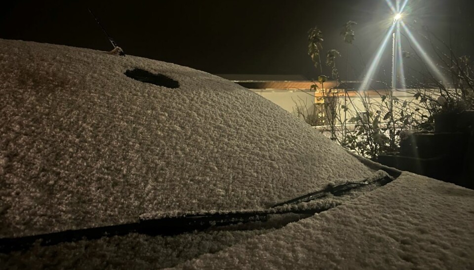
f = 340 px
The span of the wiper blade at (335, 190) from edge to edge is 0.03 m.
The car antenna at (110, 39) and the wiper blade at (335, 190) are 1.31 m apart.
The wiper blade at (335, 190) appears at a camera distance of 1.19 m.
